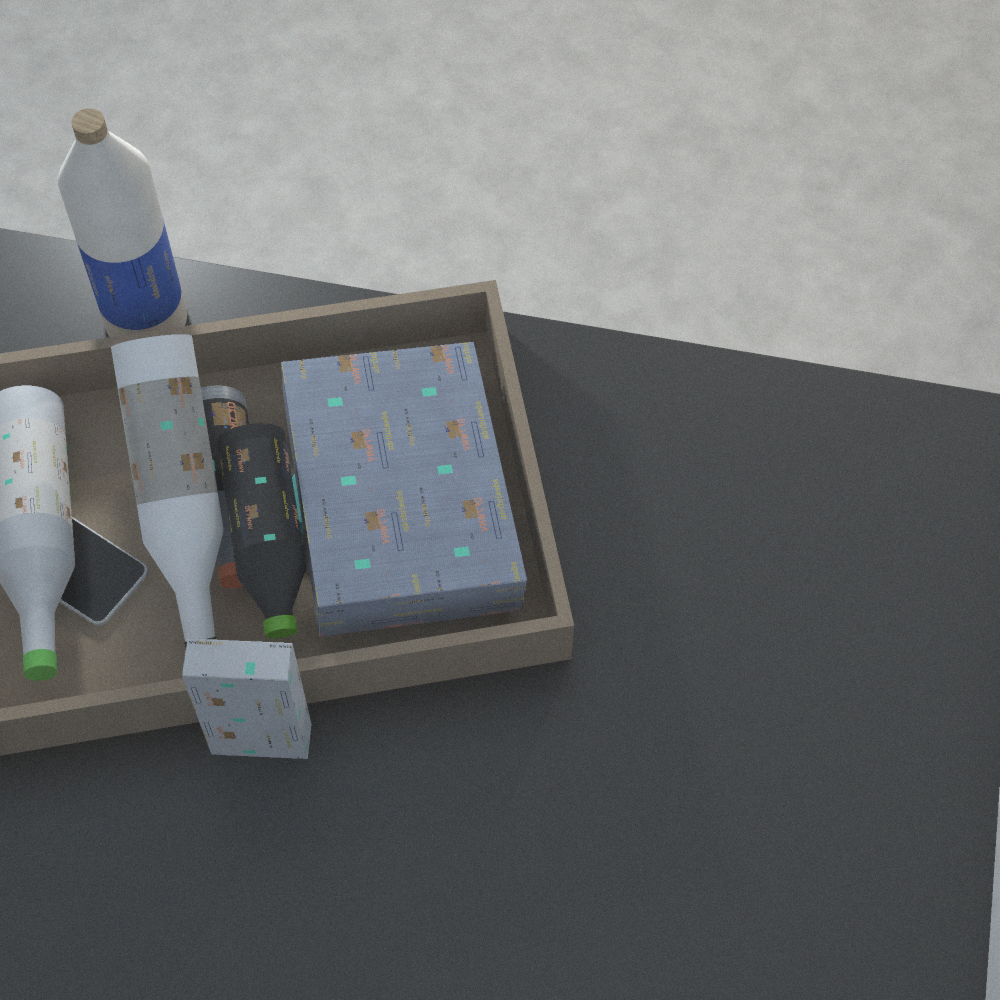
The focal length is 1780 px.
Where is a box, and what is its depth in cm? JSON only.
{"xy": [248, 697], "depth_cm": 153.8}
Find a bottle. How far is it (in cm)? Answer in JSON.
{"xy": [263, 521], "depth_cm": 165.3}
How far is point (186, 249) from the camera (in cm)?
302.2
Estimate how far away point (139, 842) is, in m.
1.62
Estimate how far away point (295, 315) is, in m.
1.82
